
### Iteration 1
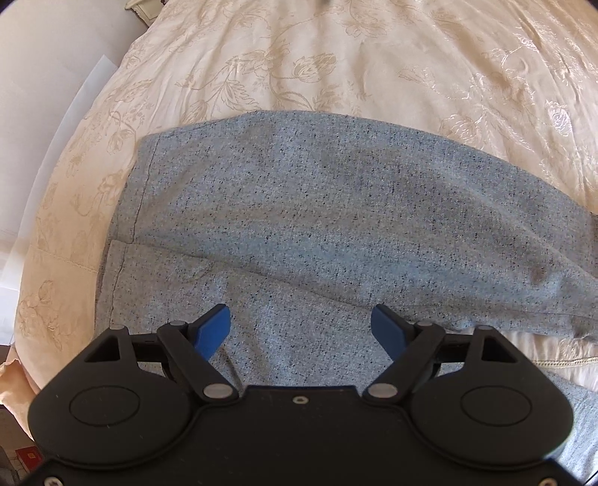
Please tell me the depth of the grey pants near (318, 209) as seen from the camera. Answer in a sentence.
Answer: It's roughly 235 millimeters from the lens.
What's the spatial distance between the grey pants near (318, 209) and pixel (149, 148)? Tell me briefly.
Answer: Around 244 millimeters.
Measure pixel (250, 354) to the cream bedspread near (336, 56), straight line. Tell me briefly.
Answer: Looks like 353 millimeters.

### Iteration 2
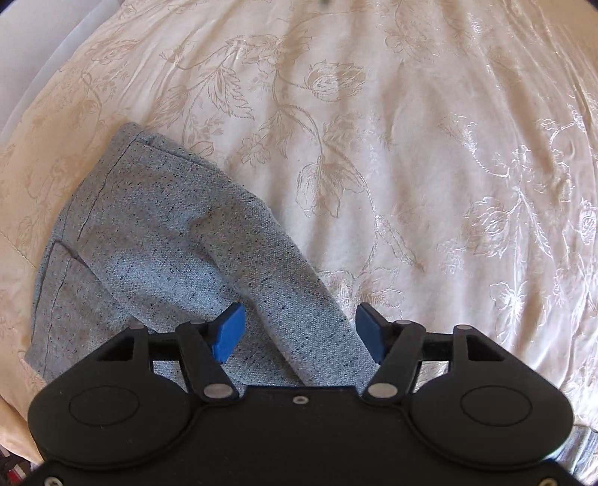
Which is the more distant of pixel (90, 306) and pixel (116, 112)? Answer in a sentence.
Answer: The farther one is pixel (116, 112).
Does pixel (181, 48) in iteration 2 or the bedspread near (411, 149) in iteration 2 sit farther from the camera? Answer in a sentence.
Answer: Pixel (181, 48) in iteration 2 is deeper.

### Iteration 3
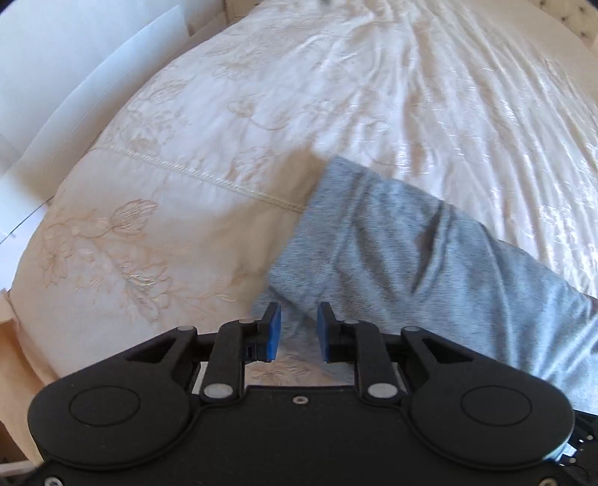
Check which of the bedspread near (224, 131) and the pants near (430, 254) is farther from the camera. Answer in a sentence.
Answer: The bedspread is further.
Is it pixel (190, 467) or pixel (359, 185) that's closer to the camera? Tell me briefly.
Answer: Pixel (190, 467), it seems.
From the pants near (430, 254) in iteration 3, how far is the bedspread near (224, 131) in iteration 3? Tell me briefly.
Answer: Around 240 millimeters.
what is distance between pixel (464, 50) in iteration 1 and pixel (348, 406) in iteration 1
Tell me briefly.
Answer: About 421 millimeters.

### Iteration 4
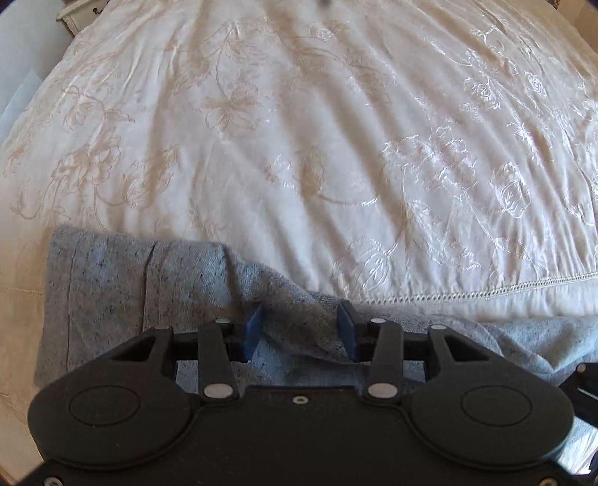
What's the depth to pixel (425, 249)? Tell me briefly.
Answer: Estimated at 191 millimeters.

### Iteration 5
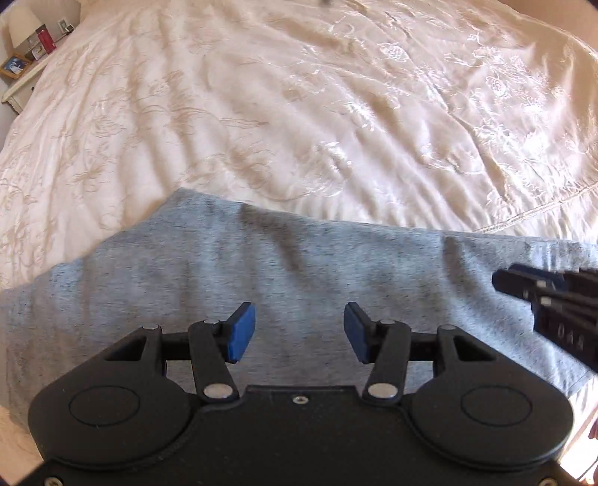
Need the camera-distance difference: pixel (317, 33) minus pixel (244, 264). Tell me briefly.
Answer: By about 144 millimeters.
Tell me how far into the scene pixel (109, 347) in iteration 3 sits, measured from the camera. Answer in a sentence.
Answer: It's 197 millimeters away.
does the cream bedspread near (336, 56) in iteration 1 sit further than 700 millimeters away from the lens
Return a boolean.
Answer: false
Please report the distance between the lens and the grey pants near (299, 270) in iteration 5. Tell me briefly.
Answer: 209 millimeters from the camera.
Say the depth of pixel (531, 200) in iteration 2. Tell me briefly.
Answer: Roughly 205 millimeters.
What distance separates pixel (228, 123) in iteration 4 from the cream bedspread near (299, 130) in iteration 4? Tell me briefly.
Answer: About 61 millimeters apart.
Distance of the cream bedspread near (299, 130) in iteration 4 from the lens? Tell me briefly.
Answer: About 211 millimeters.
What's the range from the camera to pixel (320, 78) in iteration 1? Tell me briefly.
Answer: Approximately 289 millimeters.
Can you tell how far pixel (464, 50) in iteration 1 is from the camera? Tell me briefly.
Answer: Close to 261 millimeters.
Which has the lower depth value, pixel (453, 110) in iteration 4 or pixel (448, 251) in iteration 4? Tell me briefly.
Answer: Pixel (448, 251) in iteration 4, I think.
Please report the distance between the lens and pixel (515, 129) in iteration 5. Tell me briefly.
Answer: Approximately 283 millimeters.
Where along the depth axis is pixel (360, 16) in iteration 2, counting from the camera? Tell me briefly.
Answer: Close to 248 millimeters.
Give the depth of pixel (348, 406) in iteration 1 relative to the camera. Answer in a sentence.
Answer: I'd say 56 millimeters.
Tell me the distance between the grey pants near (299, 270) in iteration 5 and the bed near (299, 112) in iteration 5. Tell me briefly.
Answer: About 176 millimeters, straight-line.
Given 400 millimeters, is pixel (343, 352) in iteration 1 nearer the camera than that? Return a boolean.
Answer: true
